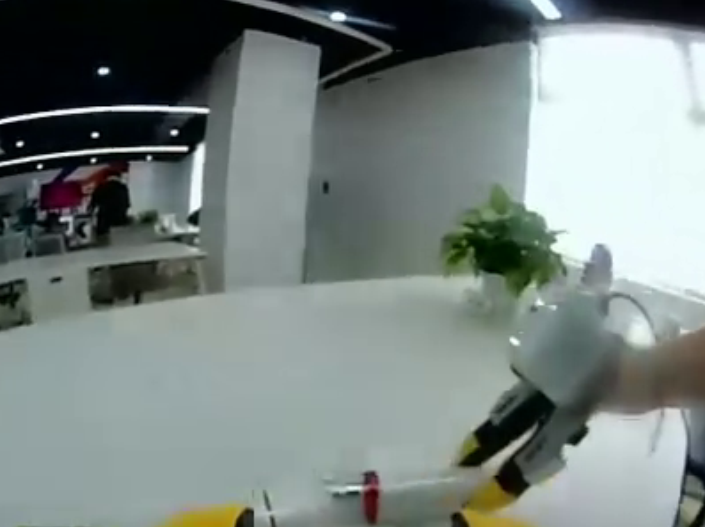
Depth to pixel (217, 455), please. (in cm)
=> Around 34.5 centimeters
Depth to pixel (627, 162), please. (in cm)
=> Around 174.3 centimeters
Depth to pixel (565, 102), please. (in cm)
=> Around 200.2 centimeters
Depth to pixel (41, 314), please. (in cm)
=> Around 163.2 centimeters
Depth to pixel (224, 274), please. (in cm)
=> Around 266.6 centimeters
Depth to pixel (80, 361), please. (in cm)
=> Around 54.5 centimeters
